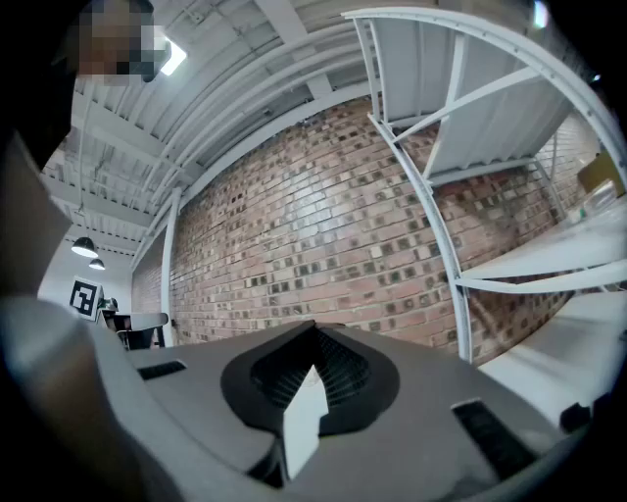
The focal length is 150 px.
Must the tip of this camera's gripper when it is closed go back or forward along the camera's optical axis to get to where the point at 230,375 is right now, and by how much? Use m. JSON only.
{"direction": "back", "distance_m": 0.067}

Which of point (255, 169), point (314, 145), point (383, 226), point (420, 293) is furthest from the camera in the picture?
point (255, 169)

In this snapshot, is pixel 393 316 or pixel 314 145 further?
pixel 314 145

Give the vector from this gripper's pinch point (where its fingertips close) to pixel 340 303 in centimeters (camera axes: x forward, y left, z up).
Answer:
(49.4, -11.4, -18.4)

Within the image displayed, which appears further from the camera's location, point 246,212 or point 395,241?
point 246,212

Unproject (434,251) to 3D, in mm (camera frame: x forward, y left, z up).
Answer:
(495, -474, -15)

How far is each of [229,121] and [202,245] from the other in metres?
1.192

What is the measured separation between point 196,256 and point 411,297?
153.2 centimetres

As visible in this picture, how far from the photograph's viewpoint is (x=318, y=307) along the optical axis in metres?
0.630

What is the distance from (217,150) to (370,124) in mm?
1826

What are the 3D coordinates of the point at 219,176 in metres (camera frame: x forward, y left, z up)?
(1.220, 0.932, 0.693)

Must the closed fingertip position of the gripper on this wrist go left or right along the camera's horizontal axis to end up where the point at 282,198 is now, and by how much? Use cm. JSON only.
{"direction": "left", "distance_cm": 18.5}

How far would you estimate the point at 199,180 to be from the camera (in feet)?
4.651

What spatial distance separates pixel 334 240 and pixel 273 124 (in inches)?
48.85

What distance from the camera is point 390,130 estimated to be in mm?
590

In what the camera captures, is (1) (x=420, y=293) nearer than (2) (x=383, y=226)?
Yes

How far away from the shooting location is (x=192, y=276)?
105.3cm

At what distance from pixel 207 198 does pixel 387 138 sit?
1556mm

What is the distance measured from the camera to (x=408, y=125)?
1.985 ft

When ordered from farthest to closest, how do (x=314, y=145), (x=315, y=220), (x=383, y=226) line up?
(x=314, y=145) > (x=315, y=220) > (x=383, y=226)

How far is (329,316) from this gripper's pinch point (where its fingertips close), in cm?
55.9

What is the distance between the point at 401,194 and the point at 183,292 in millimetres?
1802

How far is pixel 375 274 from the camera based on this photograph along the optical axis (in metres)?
0.571

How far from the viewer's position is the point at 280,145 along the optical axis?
966mm

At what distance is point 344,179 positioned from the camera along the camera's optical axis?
70.8 centimetres

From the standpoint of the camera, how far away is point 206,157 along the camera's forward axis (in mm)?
1516

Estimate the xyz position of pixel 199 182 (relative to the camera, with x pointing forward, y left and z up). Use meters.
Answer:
(1.400, 1.367, 0.767)
